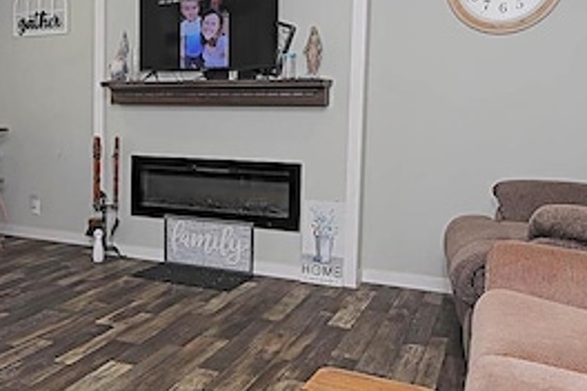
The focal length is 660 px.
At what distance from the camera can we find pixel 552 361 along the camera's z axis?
71.7 inches

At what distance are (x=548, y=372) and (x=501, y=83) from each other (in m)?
2.80

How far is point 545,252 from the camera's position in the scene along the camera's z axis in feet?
7.85

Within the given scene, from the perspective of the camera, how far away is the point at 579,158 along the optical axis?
4.13m

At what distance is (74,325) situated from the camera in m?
3.26

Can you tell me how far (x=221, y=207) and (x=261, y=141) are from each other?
1.85 feet

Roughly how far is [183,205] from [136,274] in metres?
0.65

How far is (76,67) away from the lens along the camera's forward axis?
4.98 metres

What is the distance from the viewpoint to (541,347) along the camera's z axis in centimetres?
188

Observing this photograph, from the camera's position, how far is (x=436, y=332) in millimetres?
3575

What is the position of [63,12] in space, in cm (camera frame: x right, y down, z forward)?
(-186, -148, 497)

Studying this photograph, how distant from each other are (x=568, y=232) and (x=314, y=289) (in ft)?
6.51

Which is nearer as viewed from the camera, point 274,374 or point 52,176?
point 274,374

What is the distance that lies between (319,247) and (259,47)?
137 centimetres

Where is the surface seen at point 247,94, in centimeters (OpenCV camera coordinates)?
(-33, -68, 437)

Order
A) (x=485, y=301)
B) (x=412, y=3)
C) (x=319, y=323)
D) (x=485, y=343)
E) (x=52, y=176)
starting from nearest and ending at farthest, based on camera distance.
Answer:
(x=485, y=343)
(x=485, y=301)
(x=319, y=323)
(x=412, y=3)
(x=52, y=176)

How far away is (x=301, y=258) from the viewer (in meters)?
4.46

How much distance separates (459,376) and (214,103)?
2.37 m

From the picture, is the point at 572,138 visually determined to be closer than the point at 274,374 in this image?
No

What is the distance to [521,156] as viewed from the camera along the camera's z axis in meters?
4.20

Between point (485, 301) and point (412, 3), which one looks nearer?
point (485, 301)

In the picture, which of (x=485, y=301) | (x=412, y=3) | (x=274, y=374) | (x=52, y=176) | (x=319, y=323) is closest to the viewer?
(x=485, y=301)

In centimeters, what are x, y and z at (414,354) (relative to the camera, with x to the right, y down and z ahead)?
(52, 72, 324)
